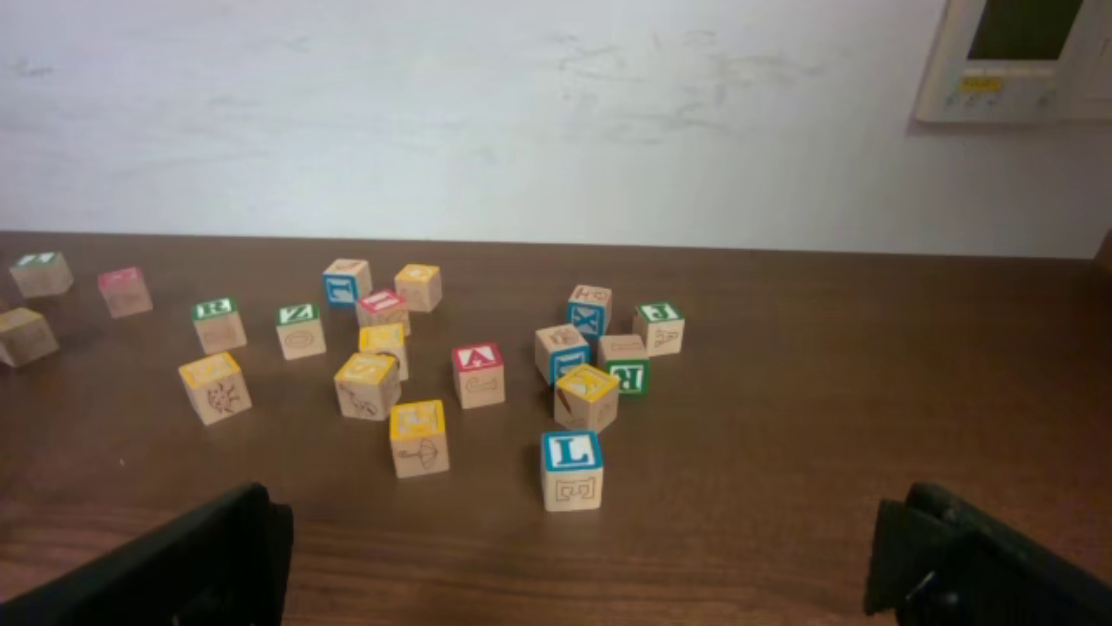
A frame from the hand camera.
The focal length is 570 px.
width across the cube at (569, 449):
0.031 m
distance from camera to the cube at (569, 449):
0.302 m
